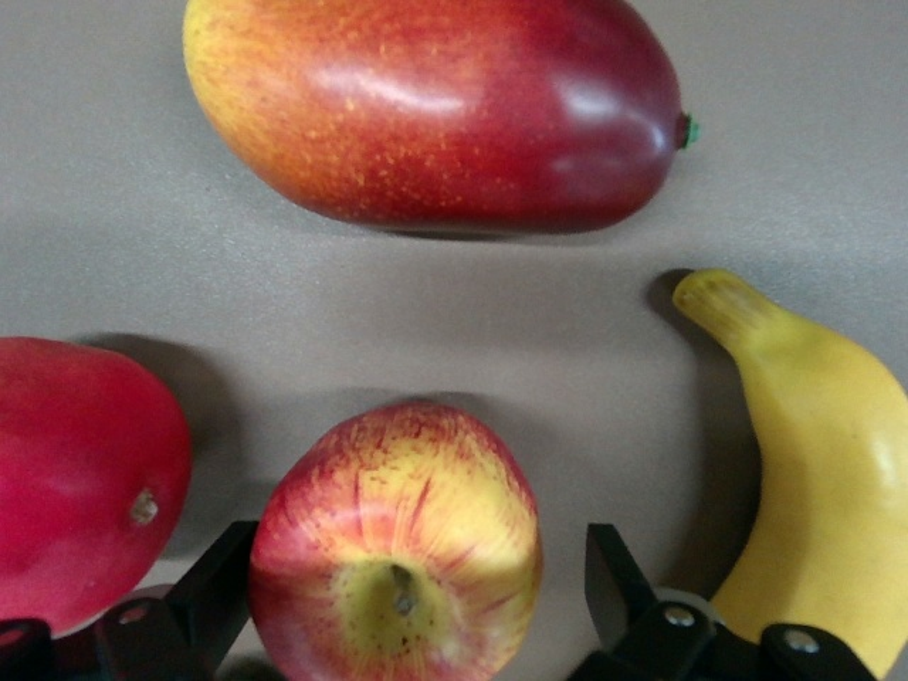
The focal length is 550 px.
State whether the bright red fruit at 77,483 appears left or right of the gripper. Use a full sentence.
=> To reach the bright red fruit at 77,483, the hand has to go left.
